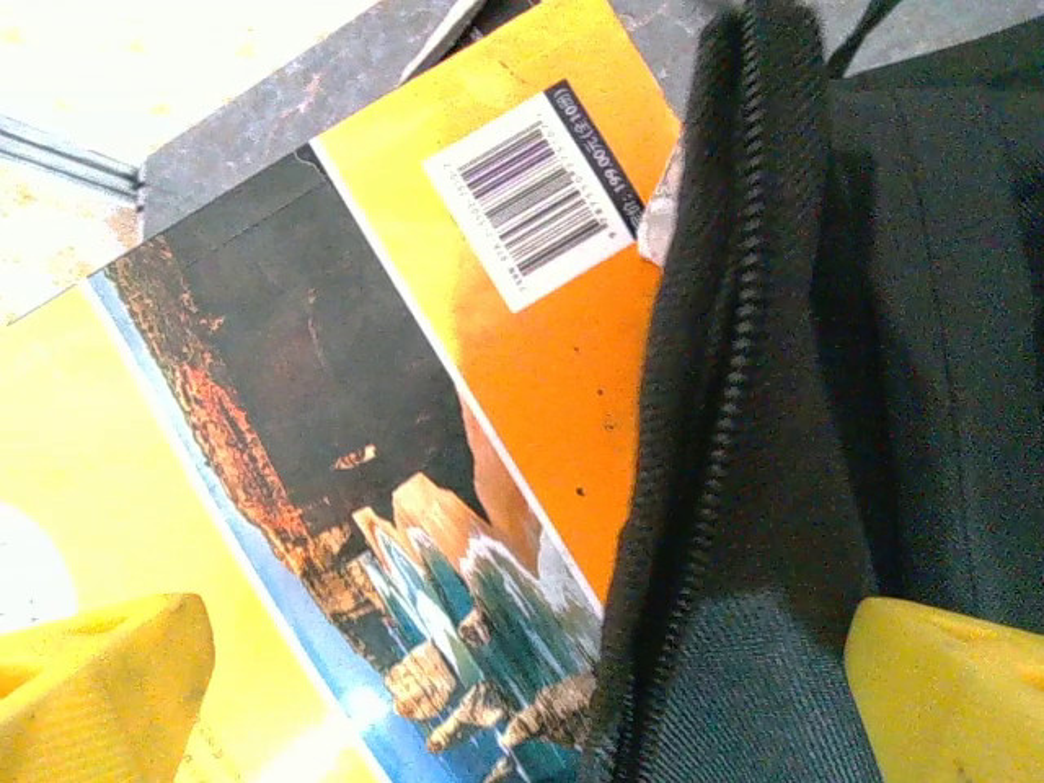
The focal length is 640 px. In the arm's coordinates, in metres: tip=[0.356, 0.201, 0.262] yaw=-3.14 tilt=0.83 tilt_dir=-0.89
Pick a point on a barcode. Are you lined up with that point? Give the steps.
Barcode: pixel (519, 183)
Going straight down, the gripper lands at: (619, 598)
Offset right in the picture ≈ -0.011 m
Offset up in the picture ≈ 0.077 m
Picture right, in the arm's axes = (cos(yaw), sin(yaw)) = (cos(-3.14), sin(-3.14)) = (-1.000, -0.002)
Picture up, in the arm's axes = (-sin(yaw), cos(yaw)) = (0.002, -1.000)
Move = offset right × picture right + offset up × picture up = -0.011 × (-1.000, -0.002) + 0.077 × (0.002, -1.000) = (0.011, -0.077) m
Goal = tip + move = (0.356, 0.201) + (0.011, -0.077) = (0.367, 0.124) m
Distance to move = √(0.011² + (-0.077)²) = 0.078 m
Lined up (within 0.02 m)? 0.078 ≥ 0.02, so no
